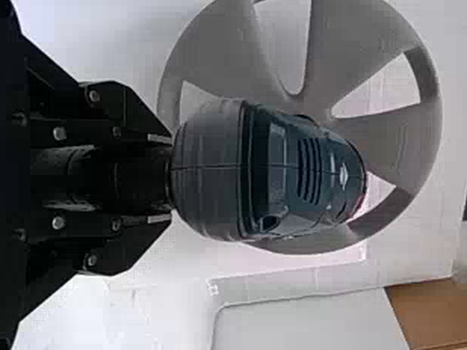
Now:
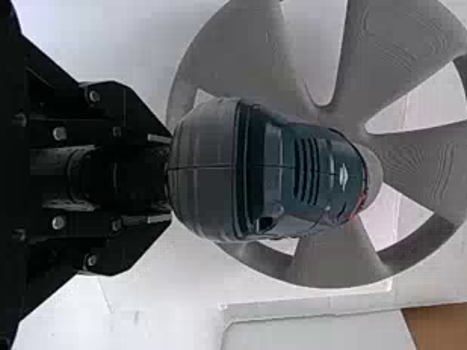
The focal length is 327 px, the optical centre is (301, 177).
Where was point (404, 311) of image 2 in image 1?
[387, 289]
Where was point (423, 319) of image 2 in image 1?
[406, 295]
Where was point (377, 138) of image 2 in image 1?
[341, 121]
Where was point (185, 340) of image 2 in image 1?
[178, 320]
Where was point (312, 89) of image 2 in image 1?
[284, 79]
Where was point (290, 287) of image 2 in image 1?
[274, 261]
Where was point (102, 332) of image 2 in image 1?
[101, 308]
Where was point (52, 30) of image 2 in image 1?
[44, 29]
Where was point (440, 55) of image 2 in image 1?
[391, 48]
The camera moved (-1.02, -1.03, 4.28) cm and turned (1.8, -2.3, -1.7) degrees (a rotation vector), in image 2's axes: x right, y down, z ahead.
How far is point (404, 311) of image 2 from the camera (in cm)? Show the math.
Same point in image 1: (387, 289)
Lens distortion: small
Without the rotation = (387, 289) rotated by (-1.8, 2.3, 1.7) degrees = (399, 305)
Parallax in y = 305 - 311 = -6 px, too small to triangulate
Depth by eye ≈ 131.7 cm
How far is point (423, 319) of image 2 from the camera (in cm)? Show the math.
Same point in image 1: (406, 295)
Lens distortion: small
Without the rotation = (406, 295) rotated by (-1.8, 2.3, 1.7) degrees = (418, 312)
Parallax in y = 312 - 319 = -7 px, too small to triangulate
Depth by eye ≈ 128.8 cm
